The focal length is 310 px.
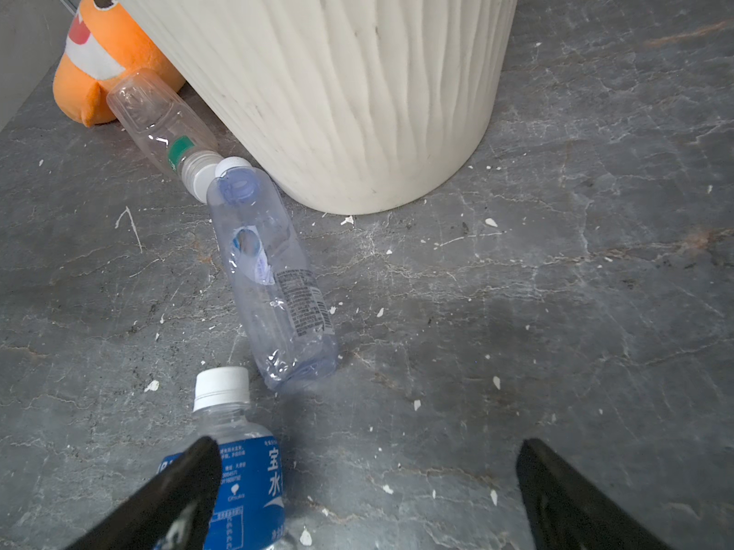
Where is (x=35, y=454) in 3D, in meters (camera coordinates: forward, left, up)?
(0.250, 0.266, -0.135)

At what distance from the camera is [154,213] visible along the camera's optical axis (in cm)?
31.8

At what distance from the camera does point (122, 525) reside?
0.062 meters

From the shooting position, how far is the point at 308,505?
18.9cm

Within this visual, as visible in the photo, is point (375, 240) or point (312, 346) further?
point (375, 240)

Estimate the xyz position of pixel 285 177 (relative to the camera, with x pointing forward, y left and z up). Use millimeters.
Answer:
(232, 61, 69)

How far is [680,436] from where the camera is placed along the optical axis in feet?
0.518

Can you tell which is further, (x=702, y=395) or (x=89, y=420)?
(x=89, y=420)

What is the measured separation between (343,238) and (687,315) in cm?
22.3

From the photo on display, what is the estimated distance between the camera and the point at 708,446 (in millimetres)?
154

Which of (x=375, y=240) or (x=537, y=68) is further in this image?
(x=537, y=68)

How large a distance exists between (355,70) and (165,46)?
9.5cm

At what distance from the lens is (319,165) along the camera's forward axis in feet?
0.652

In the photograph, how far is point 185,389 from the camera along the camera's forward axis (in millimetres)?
238

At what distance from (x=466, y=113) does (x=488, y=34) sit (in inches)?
1.63

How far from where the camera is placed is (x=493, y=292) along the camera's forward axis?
207mm

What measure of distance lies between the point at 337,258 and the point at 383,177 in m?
0.070
